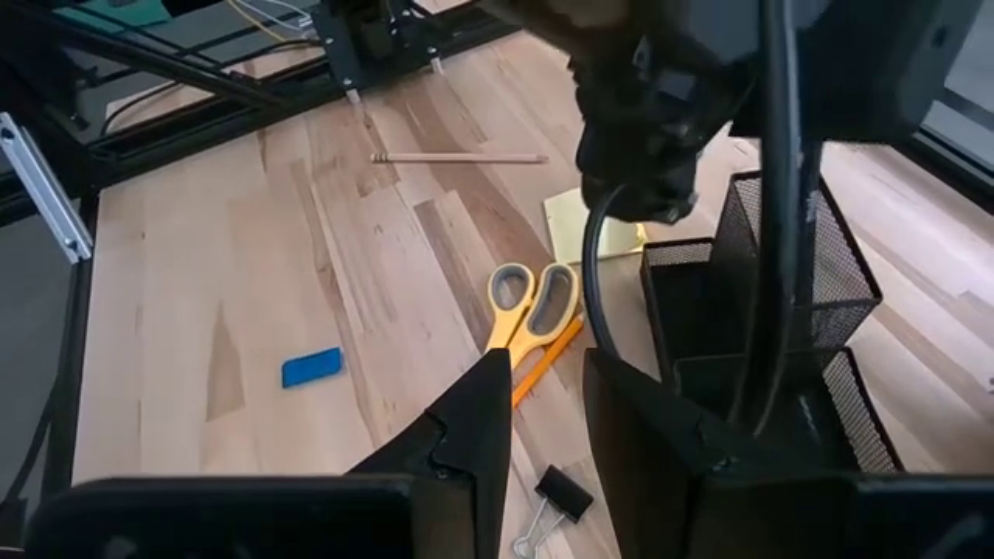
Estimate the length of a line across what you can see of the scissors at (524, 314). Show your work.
Real span ≈ 5.8 cm
Edge pixels: (493, 314), (570, 316)
Span in pixels = √((570 − 493)² + (316 − 314)²) = 77 px
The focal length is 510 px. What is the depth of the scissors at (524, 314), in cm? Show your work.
Distance = focal length × real span ÷ span in pixels = 510 × 5.8 ÷ 77 = 38.4 cm
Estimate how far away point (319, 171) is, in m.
0.53
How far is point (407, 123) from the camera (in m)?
0.55
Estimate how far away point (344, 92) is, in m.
0.59
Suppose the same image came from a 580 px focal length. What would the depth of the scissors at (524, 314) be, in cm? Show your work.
Distance = focal length × real span ÷ span in pixels = 580 × 5.8 ÷ 77 = 43.7 cm
